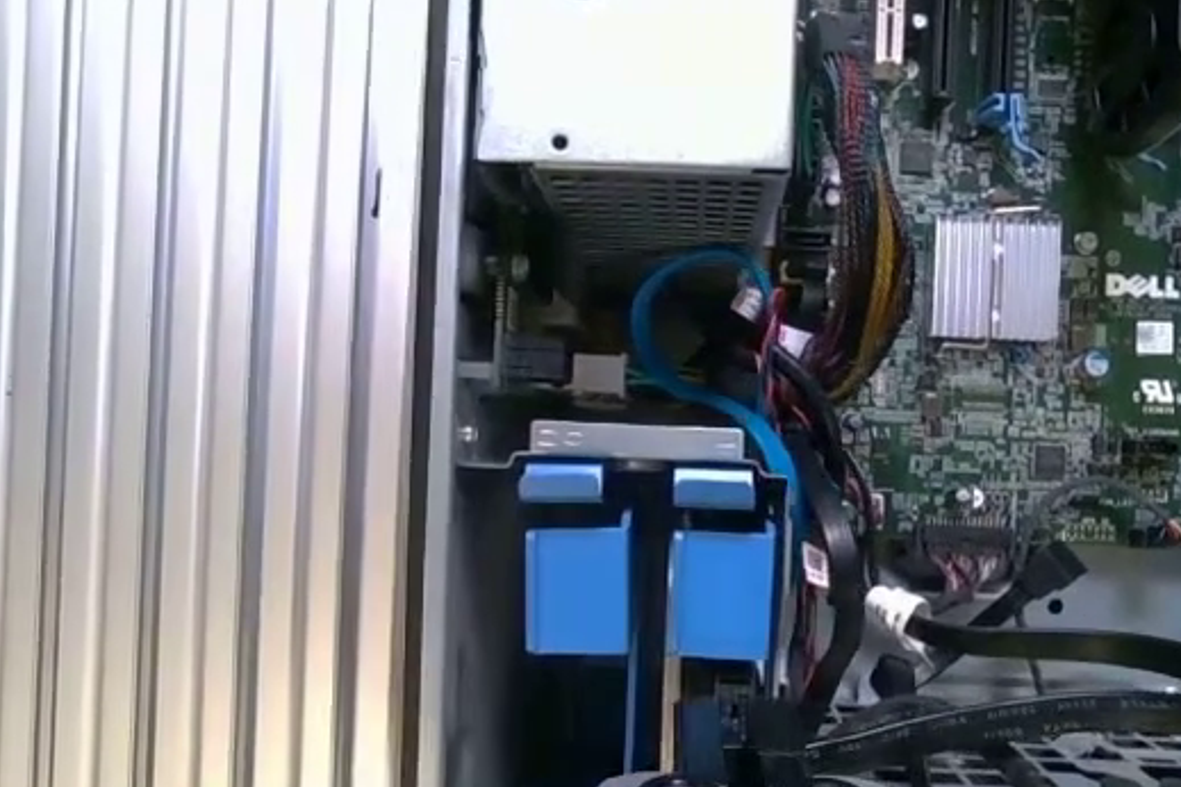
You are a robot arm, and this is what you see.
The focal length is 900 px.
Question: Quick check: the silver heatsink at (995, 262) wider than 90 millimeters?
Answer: no

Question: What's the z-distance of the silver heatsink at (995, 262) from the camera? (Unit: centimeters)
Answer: About 30.7 centimeters.

